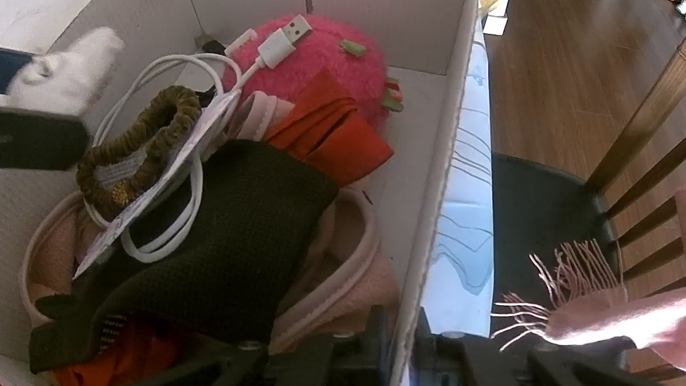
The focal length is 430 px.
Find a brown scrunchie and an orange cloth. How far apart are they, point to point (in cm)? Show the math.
Brown scrunchie: at (170, 117), depth ≈ 19.6 cm
Orange cloth: at (322, 132), depth ≈ 18.6 cm
Difference across the image ≈ 8.6 cm
Depth difference = 19.6 − 18.6 = 1.0 cm
Distance = √(difference across the image² + depth difference²) = √(8.6² + 1.0²) = 8.7 cm
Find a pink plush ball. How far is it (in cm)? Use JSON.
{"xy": [361, 75], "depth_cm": 21.1}
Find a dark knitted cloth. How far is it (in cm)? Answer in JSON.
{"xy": [224, 283], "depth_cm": 14.8}
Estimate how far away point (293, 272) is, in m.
0.161
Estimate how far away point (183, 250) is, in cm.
14.9
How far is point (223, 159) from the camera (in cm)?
17.0
